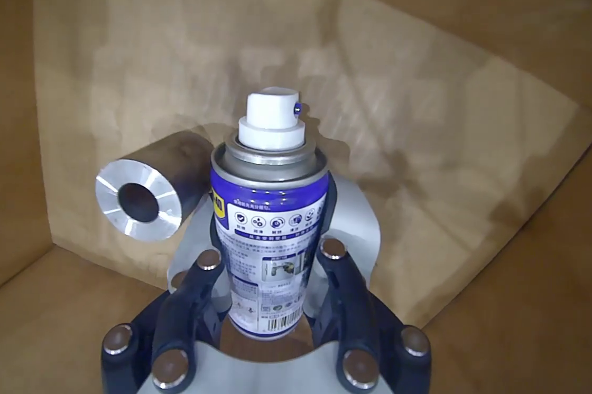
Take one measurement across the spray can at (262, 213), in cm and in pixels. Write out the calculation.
Physical size ~ 5.2 cm
Opposite edges: (214, 218), (323, 208)
Size in the image = sqrt((323 - 214)**2 + (218 - 208)**2) = 109 px
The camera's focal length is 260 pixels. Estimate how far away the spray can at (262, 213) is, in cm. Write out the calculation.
Distance = focal length * physical size / size in the image = 260 * 5.2 / 109 = 12.4 cm
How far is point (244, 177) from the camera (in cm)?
11.2
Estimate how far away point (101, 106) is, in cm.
18.2
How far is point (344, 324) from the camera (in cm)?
7.2
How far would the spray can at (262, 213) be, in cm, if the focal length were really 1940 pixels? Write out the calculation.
Distance = focal length * physical size / size in the image = 1940 * 5.2 / 109 = 92.6 cm
